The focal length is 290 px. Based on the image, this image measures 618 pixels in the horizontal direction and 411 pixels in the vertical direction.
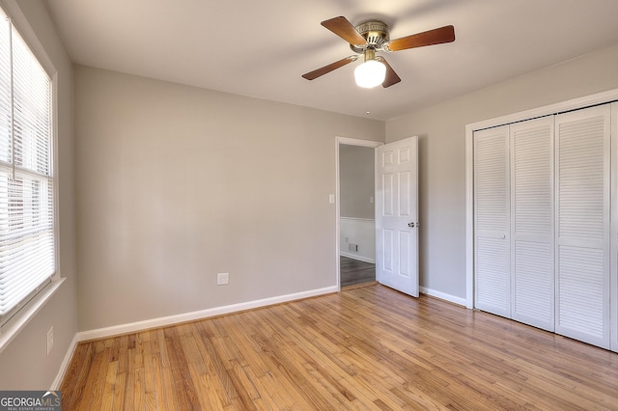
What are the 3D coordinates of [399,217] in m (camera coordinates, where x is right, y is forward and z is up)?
(1.23, 3.95, -0.16)

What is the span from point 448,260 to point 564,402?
190 cm

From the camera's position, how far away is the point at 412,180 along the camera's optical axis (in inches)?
147

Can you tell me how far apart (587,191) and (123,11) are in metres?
3.81

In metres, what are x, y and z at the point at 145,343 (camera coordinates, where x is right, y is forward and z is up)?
(-1.44, 2.54, -1.21)

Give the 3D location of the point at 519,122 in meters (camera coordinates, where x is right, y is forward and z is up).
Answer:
(2.12, 2.92, 0.84)

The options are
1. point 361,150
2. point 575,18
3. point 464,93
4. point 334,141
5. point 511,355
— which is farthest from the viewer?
point 361,150

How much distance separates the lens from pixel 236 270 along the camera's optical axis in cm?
328

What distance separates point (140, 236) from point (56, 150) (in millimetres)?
1048

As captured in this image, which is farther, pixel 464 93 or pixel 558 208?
pixel 464 93

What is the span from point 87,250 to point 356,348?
2.52 metres

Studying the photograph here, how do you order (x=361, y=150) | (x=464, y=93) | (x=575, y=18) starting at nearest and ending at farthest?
(x=575, y=18) → (x=464, y=93) → (x=361, y=150)

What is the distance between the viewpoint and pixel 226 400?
181 centimetres

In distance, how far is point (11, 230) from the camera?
1.37 metres

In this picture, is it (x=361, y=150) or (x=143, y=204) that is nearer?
(x=143, y=204)

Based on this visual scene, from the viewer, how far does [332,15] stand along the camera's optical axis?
1.93m

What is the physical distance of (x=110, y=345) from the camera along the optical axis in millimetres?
2498

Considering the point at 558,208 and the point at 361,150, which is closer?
the point at 558,208

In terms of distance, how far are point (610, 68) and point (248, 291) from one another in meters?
3.92

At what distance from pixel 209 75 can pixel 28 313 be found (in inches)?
90.2

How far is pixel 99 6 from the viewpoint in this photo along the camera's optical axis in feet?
5.99

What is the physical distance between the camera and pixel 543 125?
9.01 feet

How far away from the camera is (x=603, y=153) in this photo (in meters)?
2.39
